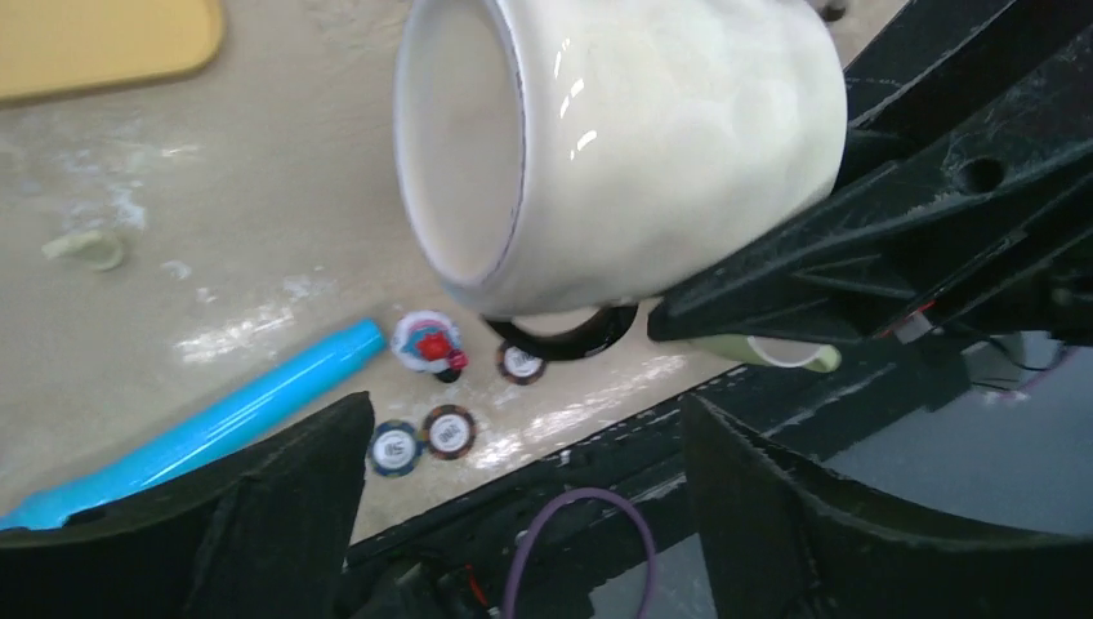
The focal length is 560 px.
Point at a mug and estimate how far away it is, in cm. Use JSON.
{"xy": [620, 128], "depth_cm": 10.1}
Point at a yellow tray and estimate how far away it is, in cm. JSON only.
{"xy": [77, 44], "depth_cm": 33.3}
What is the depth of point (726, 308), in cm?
14.4
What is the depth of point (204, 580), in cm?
7.5
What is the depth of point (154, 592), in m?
0.065
